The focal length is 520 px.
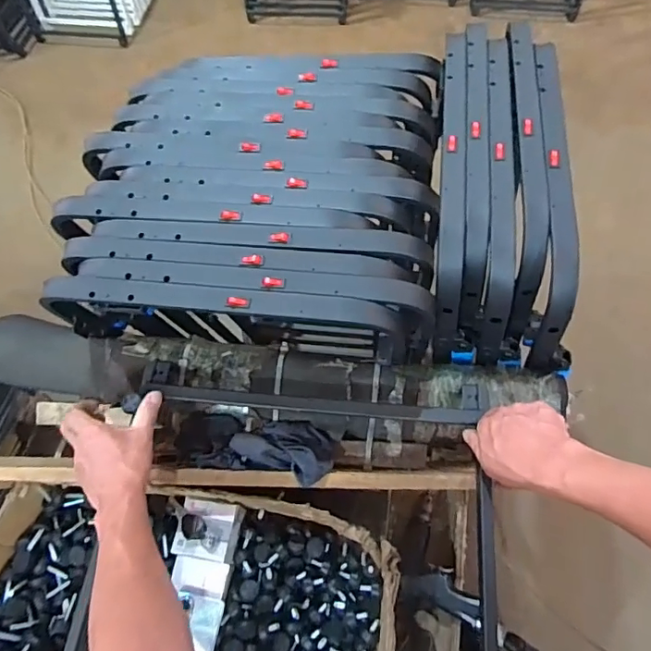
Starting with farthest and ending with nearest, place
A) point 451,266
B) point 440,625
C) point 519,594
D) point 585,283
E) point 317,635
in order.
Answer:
point 585,283, point 519,594, point 440,625, point 317,635, point 451,266

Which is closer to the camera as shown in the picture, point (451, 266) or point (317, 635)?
point (451, 266)

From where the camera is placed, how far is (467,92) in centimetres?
73.7

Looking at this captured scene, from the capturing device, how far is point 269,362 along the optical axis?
777mm

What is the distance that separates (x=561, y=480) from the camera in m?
0.50

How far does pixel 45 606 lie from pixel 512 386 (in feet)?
2.48

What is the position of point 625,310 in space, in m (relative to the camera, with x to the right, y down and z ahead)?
(1.020, -0.052, 1.757)

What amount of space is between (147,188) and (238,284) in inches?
8.58

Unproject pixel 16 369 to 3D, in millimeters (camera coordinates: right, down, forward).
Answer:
(-540, 77, 902)

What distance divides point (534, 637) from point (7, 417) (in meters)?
1.53

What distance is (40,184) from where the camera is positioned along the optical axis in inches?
85.34

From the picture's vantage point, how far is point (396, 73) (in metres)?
0.81

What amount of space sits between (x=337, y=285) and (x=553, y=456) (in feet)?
0.97

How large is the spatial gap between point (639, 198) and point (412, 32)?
4.305 ft

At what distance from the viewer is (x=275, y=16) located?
255.8cm

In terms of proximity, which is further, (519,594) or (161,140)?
(519,594)

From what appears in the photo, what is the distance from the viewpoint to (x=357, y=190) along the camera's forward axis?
69.8 centimetres

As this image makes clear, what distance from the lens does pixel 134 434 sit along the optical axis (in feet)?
2.17

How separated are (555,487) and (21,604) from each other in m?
0.76

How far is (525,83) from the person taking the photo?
0.74 m

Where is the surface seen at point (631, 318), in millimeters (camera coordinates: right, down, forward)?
(1034, -23, 1749)

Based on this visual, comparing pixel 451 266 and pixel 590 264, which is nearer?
pixel 451 266

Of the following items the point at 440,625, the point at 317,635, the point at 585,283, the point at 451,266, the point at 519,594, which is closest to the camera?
the point at 451,266
